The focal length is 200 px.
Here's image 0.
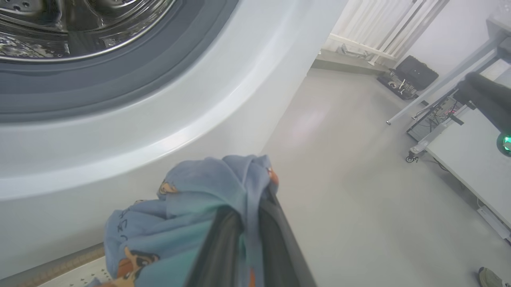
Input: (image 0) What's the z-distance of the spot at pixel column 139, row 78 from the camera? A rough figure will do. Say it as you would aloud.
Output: One hundred seventy-nine millimetres
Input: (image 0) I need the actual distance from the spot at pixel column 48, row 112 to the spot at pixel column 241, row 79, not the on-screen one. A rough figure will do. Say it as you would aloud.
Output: One hundred seventy-nine millimetres
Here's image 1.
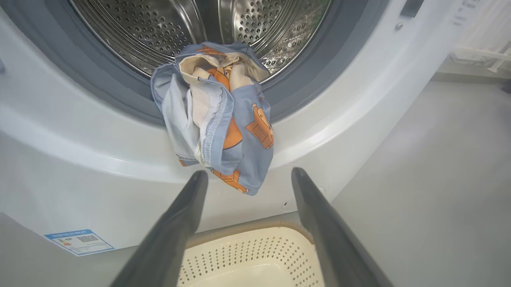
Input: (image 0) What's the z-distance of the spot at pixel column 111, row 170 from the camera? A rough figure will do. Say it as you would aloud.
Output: Two hundred seventeen millimetres
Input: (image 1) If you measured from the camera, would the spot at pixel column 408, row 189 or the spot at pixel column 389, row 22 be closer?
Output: The spot at pixel column 389, row 22
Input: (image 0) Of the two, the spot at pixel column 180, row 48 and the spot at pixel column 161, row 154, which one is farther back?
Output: The spot at pixel column 161, row 154
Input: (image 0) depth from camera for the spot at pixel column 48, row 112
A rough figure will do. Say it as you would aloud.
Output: One hundred fifty-one millimetres
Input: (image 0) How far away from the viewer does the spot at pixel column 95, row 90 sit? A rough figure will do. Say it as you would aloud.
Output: One hundred seventy millimetres
